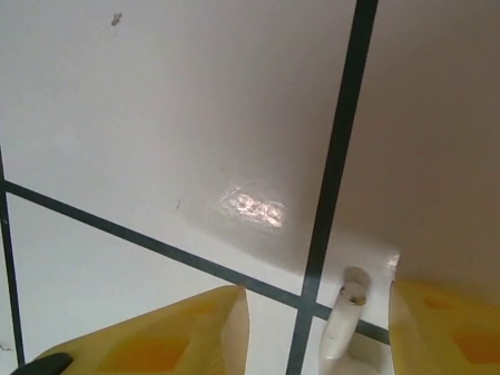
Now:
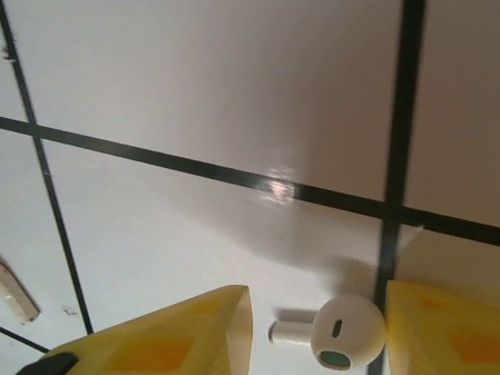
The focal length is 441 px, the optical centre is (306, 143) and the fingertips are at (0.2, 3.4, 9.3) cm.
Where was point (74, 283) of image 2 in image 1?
[13, 319]
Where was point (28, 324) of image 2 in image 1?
out of view
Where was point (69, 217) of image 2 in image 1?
[20, 262]
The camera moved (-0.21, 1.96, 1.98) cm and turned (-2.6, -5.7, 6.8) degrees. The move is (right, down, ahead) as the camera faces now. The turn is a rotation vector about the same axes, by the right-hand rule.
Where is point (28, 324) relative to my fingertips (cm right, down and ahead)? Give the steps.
Match in image 1: out of view, so can't triangulate
Estimated depth ≈ 17.0 cm
Right of the camera ≈ -10.9 cm
Down from the camera ≈ 7.1 cm
From the fingertips = (right, down, depth) - fingertips = (-10.9, 7.1, 17.0) - (0.2, 3.4, 9.3) = (-11.1, 3.7, 7.7) cm
Between the fingers? no
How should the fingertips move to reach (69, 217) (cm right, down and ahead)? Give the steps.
Match in image 1: (20, 262)
Lens distortion: small
Corrected for the turn = (20, 262) rotated by (2.6, 5.7, -6.8) degrees = (95, 263)
Disparity in y = 263 - 217 = 46 px
Pixels from centre = 263 - 143 = 120 px
Depth = (focal length · move down - pixels from centre · move ahead) / disparity = (441 · 1.96 - 120 · 1.98) / 46 = (864.36 - 237.6) / 46 = 626.76 / 46 = 13.6 cm
Right of the camera = (x - centre x) · depth / focal length = (69 - 306) · 13.6 / 441 = -7.3 cm
Down from the camera = (y - centre y) · depth / focal length = (217 - 143) · 13.6 / 441 = 2.3 cm
From the fingertips = (right, down, depth) - fingertips = (-7.3, 2.3, 13.6) - (0.2, 3.4, 9.3) = (-7.5, -1.1, 4.3) cm
Between the fingers? no
